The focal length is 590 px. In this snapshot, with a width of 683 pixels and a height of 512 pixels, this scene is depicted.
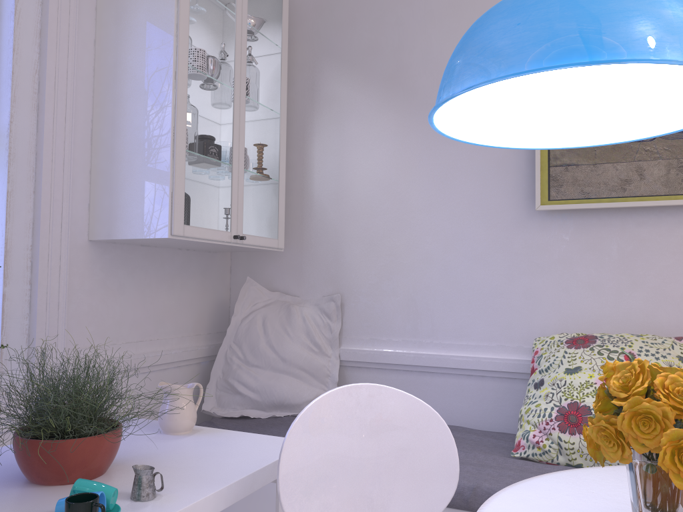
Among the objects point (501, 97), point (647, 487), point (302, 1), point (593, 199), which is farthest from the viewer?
point (302, 1)

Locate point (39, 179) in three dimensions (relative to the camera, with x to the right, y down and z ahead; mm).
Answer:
(-1063, -271, 2078)

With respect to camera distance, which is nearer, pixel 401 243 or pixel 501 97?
pixel 501 97

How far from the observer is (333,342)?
9.24 ft

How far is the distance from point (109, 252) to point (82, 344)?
373 millimetres

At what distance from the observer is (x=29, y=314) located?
81.2 inches

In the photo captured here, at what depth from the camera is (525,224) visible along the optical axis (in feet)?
8.25

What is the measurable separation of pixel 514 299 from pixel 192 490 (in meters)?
1.65

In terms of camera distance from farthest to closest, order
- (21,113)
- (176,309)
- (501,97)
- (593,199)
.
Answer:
(176,309) → (593,199) → (21,113) → (501,97)

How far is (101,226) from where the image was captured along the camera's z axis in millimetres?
2230

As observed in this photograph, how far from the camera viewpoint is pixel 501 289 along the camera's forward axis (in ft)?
8.34

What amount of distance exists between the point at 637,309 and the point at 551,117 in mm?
1251

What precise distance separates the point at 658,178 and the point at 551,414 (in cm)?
101

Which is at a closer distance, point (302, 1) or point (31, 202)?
point (31, 202)

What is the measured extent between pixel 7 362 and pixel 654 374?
76.3 inches

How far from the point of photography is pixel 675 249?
7.49ft

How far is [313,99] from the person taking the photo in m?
2.96

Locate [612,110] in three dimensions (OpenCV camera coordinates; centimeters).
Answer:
(62, -33, 136)

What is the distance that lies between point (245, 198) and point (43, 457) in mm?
1436

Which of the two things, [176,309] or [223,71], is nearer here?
[223,71]

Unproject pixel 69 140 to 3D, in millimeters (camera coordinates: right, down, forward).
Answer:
(-996, -423, 2162)

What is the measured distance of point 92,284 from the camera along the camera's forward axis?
89.4 inches

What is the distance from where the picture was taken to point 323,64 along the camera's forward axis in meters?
2.95
